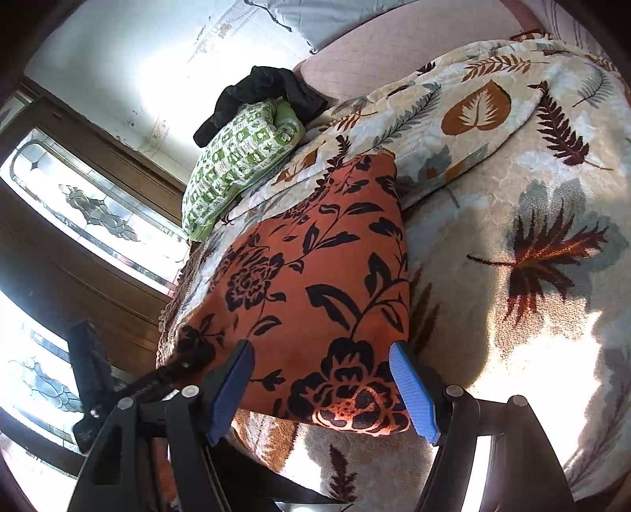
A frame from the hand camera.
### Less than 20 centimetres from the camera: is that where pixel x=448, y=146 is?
no

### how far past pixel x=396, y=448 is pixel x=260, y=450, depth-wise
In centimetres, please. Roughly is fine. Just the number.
9

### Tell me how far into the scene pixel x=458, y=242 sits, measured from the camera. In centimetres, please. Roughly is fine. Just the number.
19

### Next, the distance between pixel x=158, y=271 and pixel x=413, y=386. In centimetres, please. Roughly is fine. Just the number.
123

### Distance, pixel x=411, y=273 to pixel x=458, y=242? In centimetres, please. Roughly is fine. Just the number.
5

